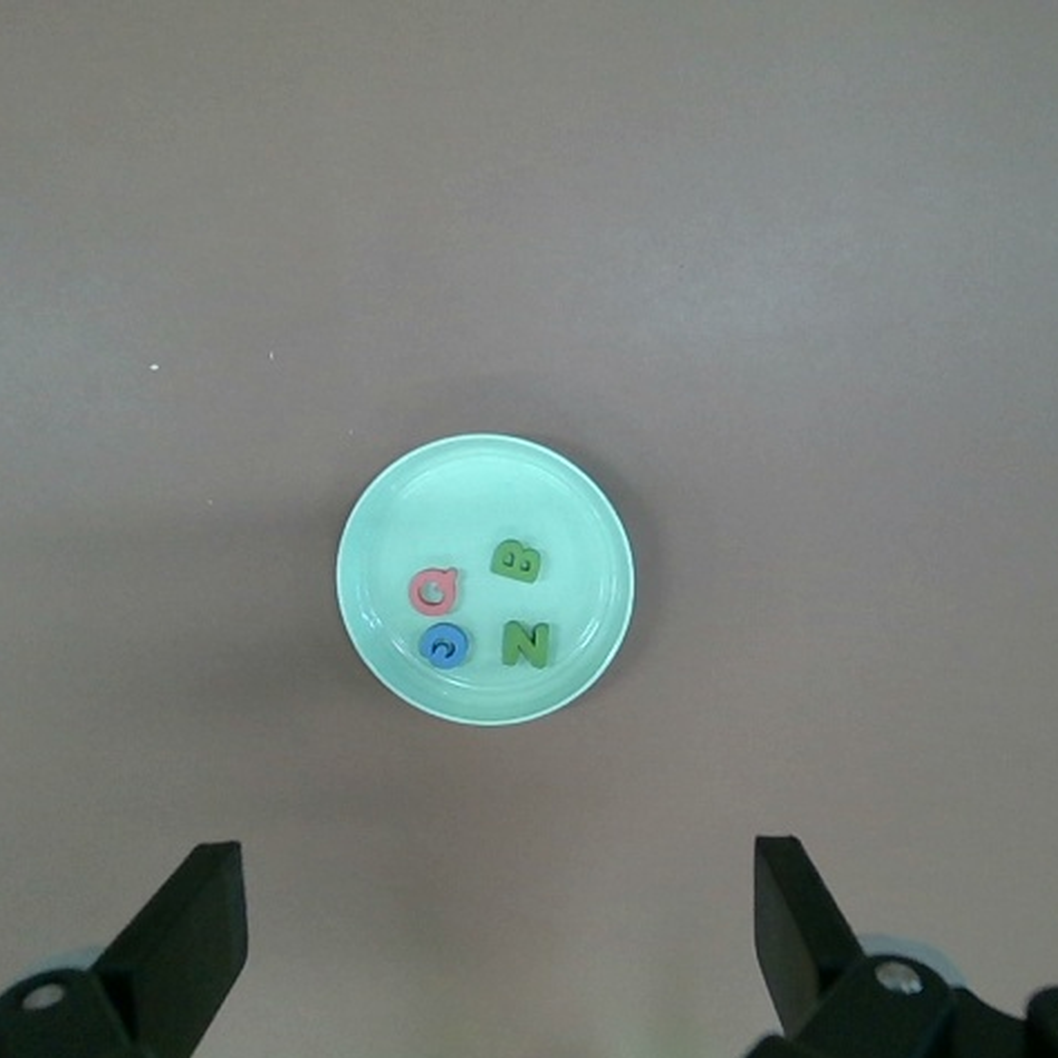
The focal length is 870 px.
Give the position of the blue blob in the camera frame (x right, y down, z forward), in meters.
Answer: -0.077, 0.074, 0.599
